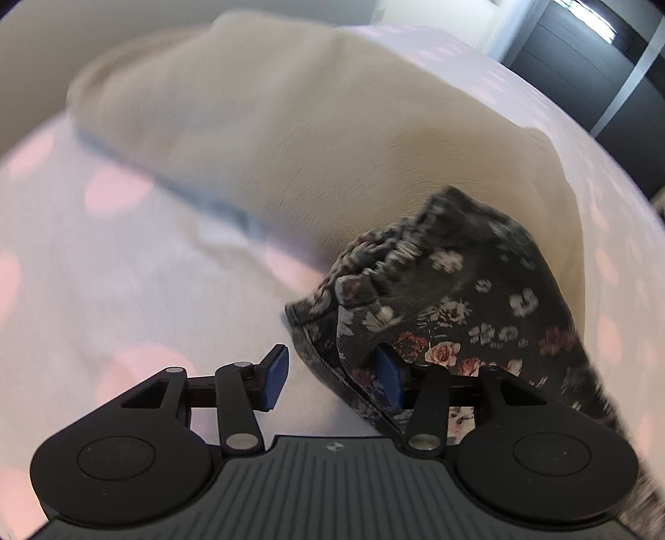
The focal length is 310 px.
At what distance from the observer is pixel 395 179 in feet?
0.668

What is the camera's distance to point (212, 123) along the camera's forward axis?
0.678 feet

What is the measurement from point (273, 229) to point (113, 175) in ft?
0.535

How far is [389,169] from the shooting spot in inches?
8.06

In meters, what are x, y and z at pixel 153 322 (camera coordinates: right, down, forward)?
(-0.116, 0.029, 0.169)

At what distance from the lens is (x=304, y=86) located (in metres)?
0.216

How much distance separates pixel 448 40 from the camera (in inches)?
29.79

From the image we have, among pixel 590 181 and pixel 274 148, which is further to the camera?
pixel 590 181

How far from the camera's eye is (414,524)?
0.038 meters

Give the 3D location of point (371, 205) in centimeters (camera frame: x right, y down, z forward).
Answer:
(2.3, -4.7, 20.1)

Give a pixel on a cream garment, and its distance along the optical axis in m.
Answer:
[291,125], 0.206 m

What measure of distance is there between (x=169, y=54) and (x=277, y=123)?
159 millimetres

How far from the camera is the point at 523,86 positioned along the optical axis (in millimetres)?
724

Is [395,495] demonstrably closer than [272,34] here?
Yes

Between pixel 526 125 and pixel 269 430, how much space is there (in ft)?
2.301

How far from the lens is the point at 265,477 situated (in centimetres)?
4.9

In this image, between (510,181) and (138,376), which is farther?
(510,181)

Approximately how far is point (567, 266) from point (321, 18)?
82.48 inches
